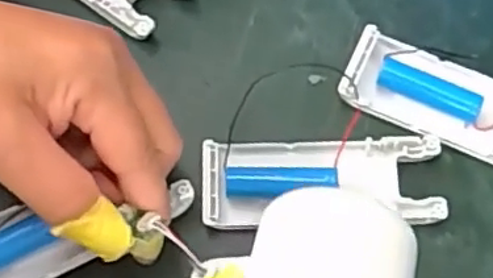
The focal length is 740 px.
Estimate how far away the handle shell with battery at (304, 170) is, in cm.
33.1
